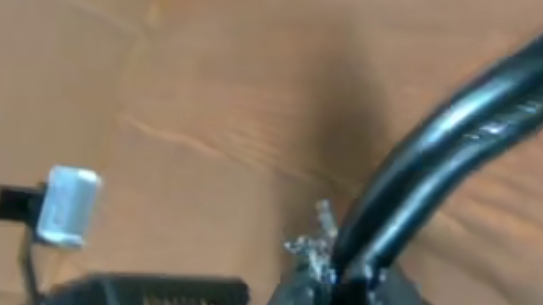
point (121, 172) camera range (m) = 0.771
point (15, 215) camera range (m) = 0.327
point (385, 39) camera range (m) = 0.472
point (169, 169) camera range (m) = 0.678
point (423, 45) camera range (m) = 0.439
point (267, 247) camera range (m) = 0.515
